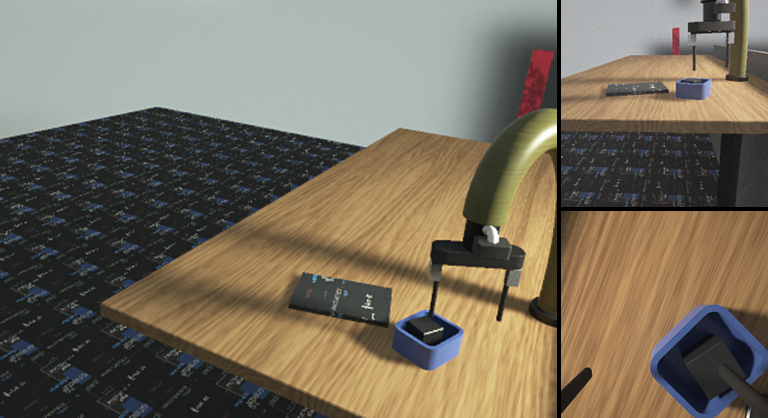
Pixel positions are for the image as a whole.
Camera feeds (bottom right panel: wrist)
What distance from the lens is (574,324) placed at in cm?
22.1

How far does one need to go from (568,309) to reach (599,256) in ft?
0.25

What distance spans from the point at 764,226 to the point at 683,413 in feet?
0.81

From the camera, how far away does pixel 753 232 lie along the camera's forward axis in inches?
8.67

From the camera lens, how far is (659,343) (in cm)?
21.7

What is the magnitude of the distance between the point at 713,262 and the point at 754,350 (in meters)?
0.11

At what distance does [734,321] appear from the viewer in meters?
0.18

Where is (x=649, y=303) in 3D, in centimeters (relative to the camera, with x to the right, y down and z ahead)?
(-1.9, -1.4, 22.2)

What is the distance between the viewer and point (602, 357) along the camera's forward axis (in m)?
0.22

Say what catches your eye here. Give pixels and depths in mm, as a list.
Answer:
- block (708, 363): 180 mm
- tray (680, 374): 225 mm

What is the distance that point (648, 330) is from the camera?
0.22 m

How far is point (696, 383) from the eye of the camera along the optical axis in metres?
0.23

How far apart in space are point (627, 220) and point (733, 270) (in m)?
0.14

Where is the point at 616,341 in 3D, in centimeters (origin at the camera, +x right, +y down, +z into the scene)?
(-6.1, 3.4, 22.3)

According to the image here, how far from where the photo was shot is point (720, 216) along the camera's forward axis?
8.59 inches
